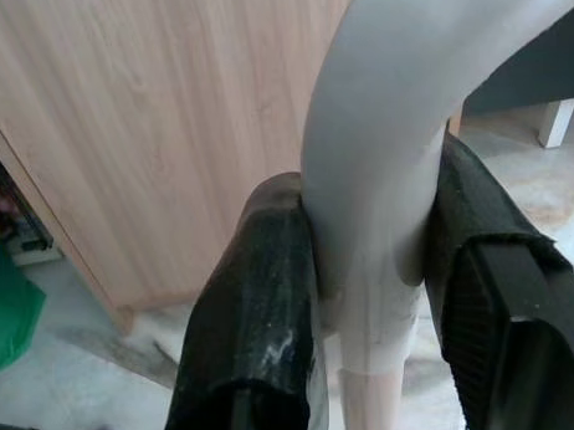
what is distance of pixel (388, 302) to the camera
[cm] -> Pixel (388, 302) sits about 8.6 cm away.
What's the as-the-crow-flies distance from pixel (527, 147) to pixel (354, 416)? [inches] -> My estimate is 44.7 in.
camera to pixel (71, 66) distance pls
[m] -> Its depth is about 0.524 m.
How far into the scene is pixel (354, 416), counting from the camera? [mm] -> The depth is 121 mm.
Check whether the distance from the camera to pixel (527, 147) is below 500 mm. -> No.
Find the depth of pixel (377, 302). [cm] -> It's roughly 8.5 cm from the lens.
